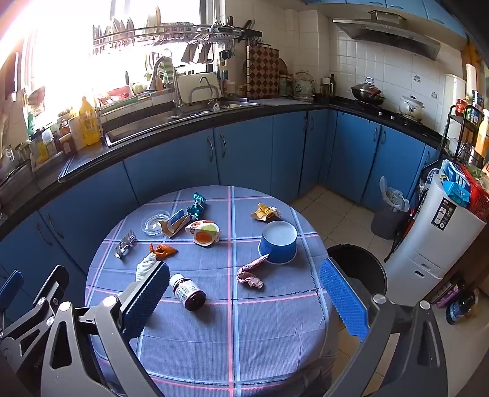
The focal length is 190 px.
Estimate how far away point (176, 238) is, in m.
0.433
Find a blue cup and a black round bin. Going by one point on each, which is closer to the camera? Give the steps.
Blue cup: pixel (279, 236), depth: about 36.6 cm
Black round bin: pixel (355, 261), depth: about 48.6 cm
Compare the depths: 36.6 < 48.6
Closer: blue cup
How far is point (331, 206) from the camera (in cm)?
145.5
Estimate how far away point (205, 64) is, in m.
0.994
